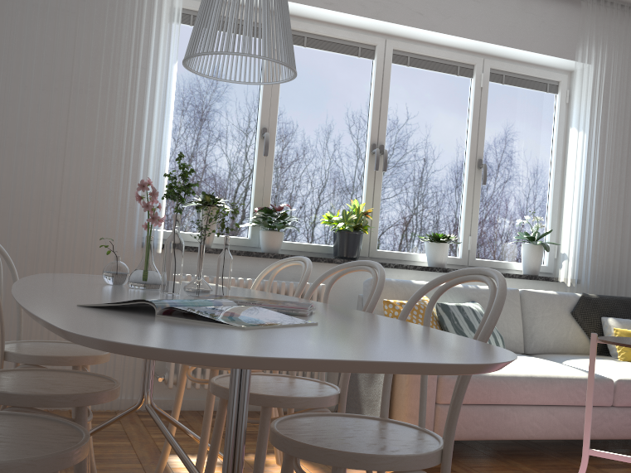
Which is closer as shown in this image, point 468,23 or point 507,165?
point 468,23

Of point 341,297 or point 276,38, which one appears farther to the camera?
point 341,297

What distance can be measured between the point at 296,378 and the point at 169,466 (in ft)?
3.13

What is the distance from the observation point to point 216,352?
933 millimetres

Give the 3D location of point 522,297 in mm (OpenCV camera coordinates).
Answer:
(1298, 385, 4647)

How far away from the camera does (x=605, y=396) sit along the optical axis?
12.5 ft

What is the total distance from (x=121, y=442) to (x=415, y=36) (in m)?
3.15

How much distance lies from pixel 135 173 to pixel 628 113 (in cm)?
346

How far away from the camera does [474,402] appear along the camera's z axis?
11.6ft

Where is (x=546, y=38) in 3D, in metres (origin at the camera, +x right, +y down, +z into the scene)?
(1.58, -1.35, 5.10)

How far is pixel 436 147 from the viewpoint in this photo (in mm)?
5072

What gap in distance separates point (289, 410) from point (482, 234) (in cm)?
309

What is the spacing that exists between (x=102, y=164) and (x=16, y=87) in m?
0.58

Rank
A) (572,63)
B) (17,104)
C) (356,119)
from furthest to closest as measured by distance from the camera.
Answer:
(572,63) → (356,119) → (17,104)

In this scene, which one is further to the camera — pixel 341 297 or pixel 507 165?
pixel 507 165

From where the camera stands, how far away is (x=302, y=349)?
105 centimetres

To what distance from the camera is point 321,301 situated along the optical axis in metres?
4.25

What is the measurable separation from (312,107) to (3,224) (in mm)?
2023

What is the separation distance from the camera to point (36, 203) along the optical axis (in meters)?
3.81

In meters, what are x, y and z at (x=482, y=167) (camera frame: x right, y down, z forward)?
(1.15, -0.48, 5.13)

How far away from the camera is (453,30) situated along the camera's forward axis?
15.8 feet

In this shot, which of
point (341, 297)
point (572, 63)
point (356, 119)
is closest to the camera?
point (341, 297)

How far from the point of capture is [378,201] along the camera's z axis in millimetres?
4864
